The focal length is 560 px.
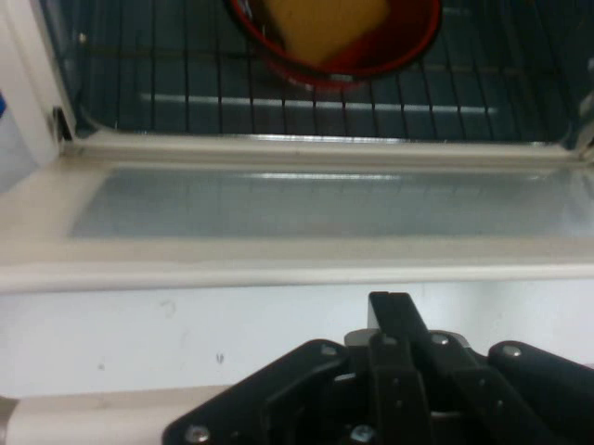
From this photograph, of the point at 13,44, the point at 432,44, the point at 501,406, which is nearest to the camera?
the point at 501,406

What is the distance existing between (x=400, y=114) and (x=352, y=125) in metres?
0.044

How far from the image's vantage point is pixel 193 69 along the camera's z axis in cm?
45.1

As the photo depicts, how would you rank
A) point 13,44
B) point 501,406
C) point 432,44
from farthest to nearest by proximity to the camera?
point 432,44 → point 13,44 → point 501,406

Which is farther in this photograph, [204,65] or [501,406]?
[204,65]

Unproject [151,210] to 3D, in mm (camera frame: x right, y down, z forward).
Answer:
(-109, -8, 419)

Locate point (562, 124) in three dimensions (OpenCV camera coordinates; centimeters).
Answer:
(21.3, -7.8, 45.5)

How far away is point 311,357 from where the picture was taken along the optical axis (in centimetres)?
13.0

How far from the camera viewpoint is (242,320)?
404mm

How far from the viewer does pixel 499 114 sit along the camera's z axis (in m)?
0.480

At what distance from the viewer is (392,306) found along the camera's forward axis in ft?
0.528

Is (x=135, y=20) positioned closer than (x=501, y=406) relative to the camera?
No

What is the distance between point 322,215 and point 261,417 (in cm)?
34.0

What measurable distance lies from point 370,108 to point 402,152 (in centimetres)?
6.7

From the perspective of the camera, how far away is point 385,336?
0.141 m

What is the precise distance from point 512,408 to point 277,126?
1.187ft

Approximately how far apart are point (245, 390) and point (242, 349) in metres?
0.285

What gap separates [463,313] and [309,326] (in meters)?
0.122

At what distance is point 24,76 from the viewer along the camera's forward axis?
0.290 m

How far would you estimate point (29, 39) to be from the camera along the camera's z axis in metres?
0.276

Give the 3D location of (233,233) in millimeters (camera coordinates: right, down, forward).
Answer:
(-49, 9, 426)

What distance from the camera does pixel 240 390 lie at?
0.382ft
